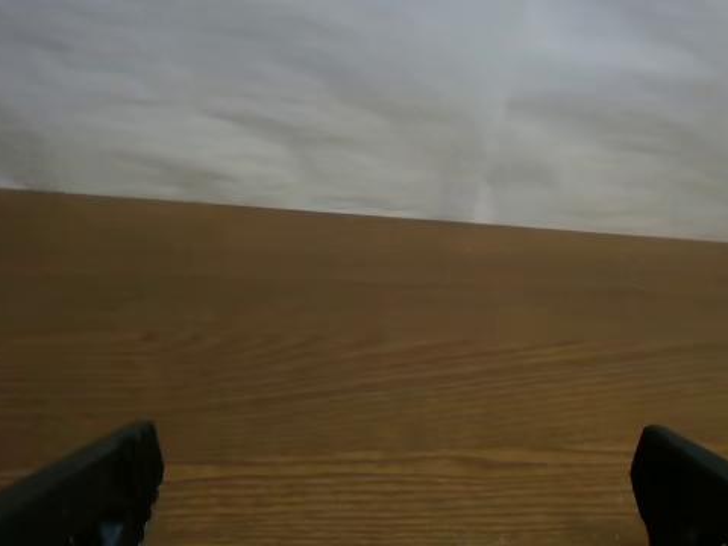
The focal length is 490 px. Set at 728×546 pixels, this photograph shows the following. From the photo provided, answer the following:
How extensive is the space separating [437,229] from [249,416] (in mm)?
382

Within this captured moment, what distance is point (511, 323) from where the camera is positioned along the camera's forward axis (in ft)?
1.531

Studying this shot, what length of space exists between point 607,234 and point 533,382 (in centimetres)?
40.8

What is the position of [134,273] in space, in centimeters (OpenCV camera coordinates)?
(-21.0, 0.1, 46.3)

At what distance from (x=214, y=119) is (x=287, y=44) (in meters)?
0.118

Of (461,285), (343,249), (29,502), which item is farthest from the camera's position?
(343,249)

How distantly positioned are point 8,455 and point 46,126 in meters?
0.404

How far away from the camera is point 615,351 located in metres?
0.446

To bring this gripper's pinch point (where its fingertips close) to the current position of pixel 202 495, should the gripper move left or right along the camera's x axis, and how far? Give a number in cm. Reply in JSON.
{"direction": "left", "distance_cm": 9.5}

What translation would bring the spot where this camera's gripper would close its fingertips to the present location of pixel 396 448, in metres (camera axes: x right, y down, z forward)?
(0.016, 0.079, 0.224)

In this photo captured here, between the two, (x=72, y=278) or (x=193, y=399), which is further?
(x=72, y=278)

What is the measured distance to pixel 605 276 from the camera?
1.904ft

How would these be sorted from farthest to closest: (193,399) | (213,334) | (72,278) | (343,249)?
1. (343,249)
2. (72,278)
3. (213,334)
4. (193,399)

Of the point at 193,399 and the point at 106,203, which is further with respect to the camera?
the point at 106,203

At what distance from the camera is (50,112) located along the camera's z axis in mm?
548

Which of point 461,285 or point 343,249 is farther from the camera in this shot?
point 343,249

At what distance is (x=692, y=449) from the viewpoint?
8.0 cm

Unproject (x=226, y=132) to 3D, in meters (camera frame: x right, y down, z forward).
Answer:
(-0.158, -0.163, 0.580)

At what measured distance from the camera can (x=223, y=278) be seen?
474mm

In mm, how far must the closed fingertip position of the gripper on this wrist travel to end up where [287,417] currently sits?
250

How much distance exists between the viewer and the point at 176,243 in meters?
0.522

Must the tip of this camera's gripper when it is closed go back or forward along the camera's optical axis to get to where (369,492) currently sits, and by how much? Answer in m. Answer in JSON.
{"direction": "forward", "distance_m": 0.193}

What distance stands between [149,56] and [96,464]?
55.0cm

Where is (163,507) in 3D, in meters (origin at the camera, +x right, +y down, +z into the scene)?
(-0.107, 0.126, 0.267)

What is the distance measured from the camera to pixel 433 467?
0.310 metres

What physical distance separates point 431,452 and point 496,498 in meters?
0.049

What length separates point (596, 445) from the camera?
1.119 feet
